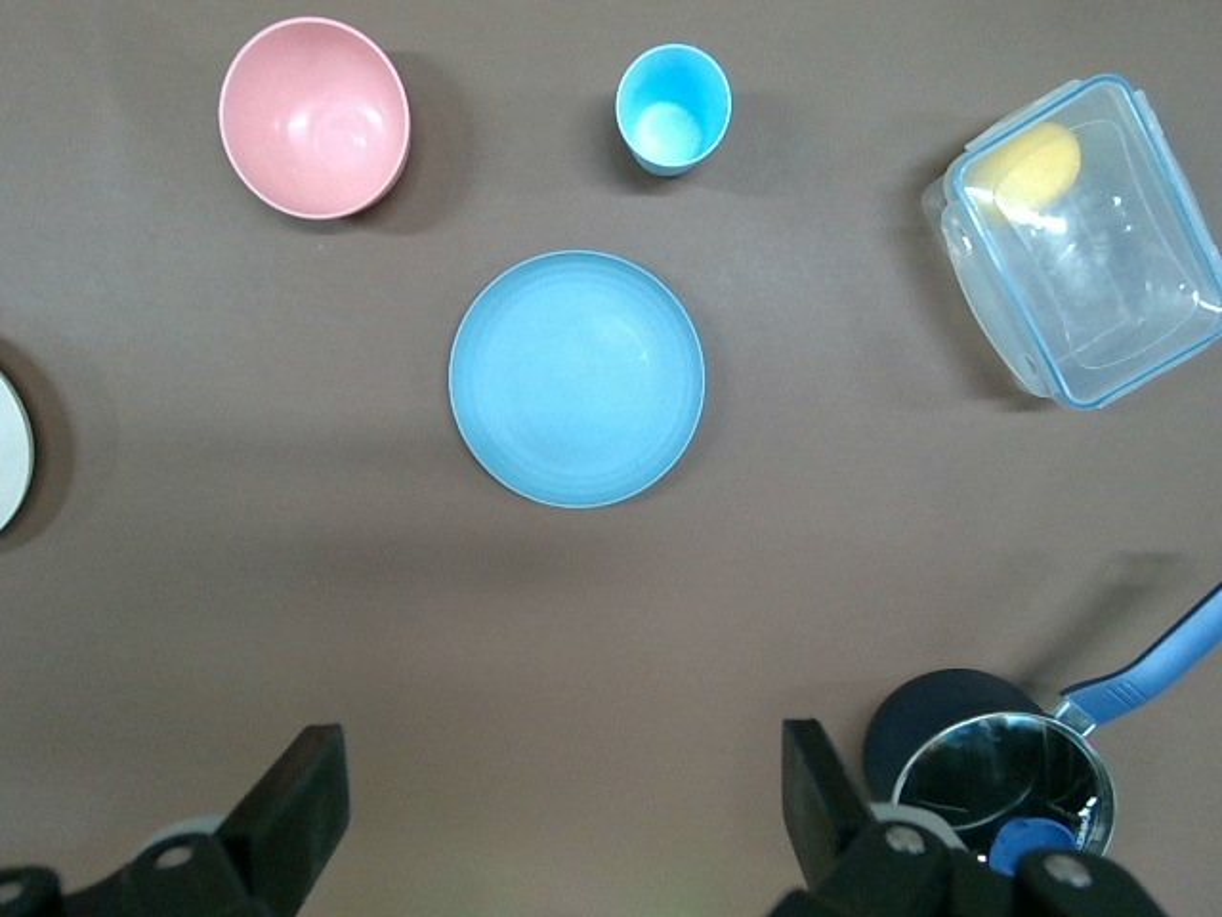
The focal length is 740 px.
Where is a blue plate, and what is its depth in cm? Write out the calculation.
Position in the image: (577, 379)
Edges: (577, 251), (577, 509)
Apparent size = 509 - 251 = 258 px
True size ≈ 20.4 cm
Depth = focal length · true size / apparent size = 740 · 20.4 / 258 = 58.5 cm
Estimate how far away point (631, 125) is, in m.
0.54
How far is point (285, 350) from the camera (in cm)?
59.9
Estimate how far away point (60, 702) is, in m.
0.65
